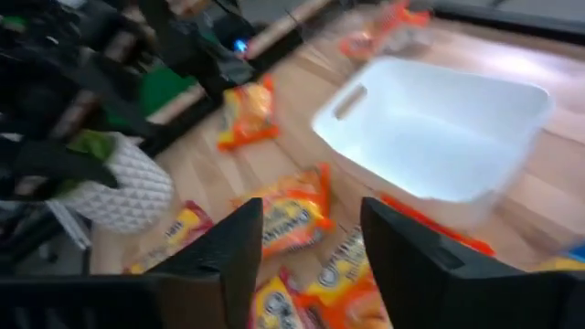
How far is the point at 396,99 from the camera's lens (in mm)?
403

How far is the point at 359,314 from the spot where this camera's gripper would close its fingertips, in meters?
0.18

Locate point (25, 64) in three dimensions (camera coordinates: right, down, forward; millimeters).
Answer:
(-205, -77, 228)

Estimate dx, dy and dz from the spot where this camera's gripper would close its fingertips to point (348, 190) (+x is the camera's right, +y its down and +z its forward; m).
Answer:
(0.060, 0.013, 0.261)

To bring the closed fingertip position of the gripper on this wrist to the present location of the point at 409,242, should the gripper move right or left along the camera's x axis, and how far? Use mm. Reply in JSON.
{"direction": "right", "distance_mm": 19}

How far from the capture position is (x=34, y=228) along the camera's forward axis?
0.62 meters

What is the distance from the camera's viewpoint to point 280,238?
0.33m

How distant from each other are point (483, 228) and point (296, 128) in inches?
11.69

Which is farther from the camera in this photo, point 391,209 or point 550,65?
point 550,65

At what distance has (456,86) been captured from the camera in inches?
12.70

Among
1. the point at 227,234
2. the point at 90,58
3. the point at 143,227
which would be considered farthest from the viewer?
the point at 143,227

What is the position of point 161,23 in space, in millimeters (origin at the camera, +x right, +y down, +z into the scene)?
(-226, -245, 514)

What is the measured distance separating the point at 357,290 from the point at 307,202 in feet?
0.37

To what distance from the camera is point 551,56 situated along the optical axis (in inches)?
14.18

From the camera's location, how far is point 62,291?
0.03m

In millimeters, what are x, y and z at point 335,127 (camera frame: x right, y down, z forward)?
(55, -46, 372)

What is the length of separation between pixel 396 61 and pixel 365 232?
1.033ft

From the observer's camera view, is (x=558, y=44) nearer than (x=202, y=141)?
Yes

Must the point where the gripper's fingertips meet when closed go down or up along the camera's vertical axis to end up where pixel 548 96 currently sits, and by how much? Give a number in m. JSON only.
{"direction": "up", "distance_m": 0.075}

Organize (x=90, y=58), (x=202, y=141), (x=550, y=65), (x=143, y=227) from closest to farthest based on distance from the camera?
(x=90, y=58), (x=550, y=65), (x=143, y=227), (x=202, y=141)

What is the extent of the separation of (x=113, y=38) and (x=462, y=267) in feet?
0.98

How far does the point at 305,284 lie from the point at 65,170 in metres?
0.25

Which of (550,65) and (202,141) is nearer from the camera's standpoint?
(550,65)

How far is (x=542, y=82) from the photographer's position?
1.125ft

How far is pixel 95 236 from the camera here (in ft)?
1.81

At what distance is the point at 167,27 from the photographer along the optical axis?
51.6cm

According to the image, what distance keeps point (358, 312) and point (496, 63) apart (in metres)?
0.36
